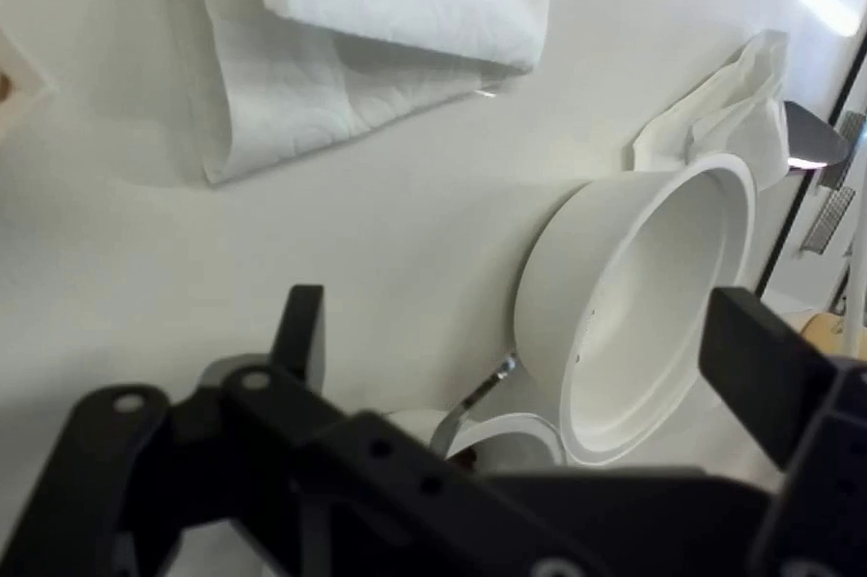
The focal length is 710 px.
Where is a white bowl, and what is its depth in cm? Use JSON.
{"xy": [625, 337], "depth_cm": 36.8}
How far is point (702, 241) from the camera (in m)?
0.357
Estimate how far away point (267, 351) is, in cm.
24.5
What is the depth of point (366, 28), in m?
0.166
